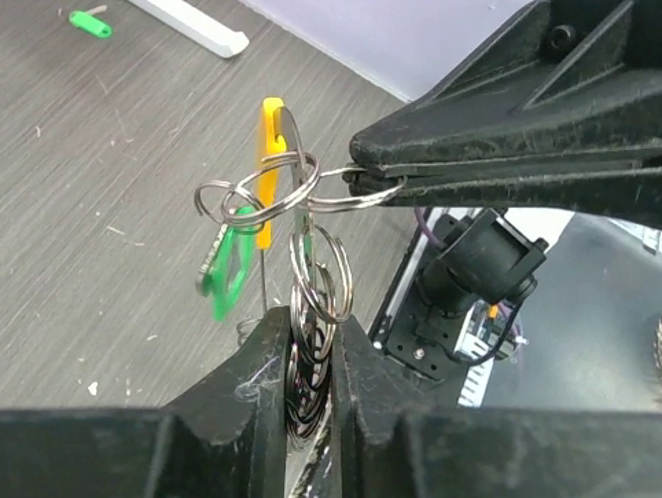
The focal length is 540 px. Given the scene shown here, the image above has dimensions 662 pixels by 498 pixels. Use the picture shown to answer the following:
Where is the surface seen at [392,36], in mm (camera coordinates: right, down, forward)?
(82, -287, 735)

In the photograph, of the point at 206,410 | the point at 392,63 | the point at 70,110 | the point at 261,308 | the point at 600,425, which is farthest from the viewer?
the point at 392,63

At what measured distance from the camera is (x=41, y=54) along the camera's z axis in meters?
0.579

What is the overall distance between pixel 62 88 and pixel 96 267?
21.6 cm

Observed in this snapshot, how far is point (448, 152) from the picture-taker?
0.112 metres

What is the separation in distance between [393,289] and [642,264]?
377 mm

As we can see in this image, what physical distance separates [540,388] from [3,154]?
0.600m

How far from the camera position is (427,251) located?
61.1cm

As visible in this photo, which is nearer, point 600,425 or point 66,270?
point 600,425

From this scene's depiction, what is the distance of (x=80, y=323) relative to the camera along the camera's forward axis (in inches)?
18.18

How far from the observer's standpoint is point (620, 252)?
28.54 inches

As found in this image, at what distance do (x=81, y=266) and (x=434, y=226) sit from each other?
0.381 meters

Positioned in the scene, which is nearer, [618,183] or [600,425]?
[600,425]

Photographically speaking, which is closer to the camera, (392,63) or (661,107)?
(661,107)

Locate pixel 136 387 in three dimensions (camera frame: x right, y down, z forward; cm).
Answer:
(-16.6, 11.8, 45.3)

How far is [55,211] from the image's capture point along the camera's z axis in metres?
0.502

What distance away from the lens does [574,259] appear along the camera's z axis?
0.693 metres

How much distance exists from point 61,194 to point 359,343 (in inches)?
19.03

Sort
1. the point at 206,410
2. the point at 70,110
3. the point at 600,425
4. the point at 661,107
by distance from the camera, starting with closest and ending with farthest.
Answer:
the point at 600,425, the point at 206,410, the point at 661,107, the point at 70,110

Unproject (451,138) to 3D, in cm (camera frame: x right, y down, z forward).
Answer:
(2.5, -2.3, 11.1)

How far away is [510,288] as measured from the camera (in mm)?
471

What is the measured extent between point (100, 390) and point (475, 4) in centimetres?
59.7

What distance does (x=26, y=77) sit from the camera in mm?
560
